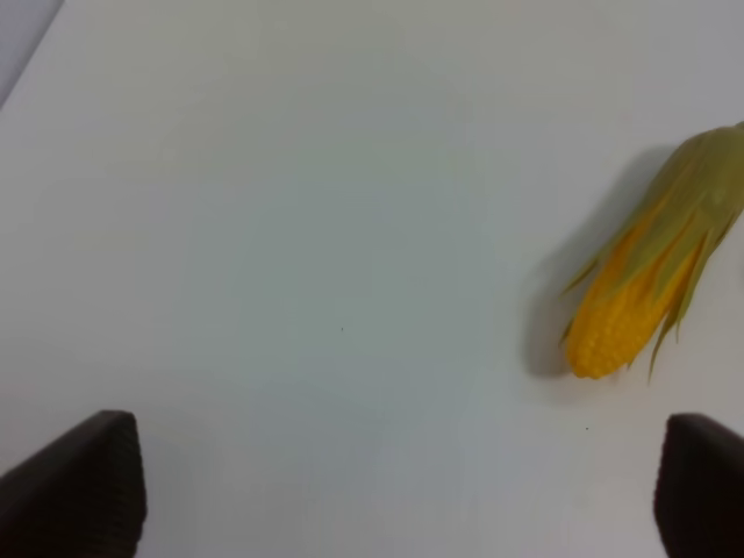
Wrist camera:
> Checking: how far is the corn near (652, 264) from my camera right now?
35.9 cm
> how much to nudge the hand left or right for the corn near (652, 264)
13.7 cm to the right
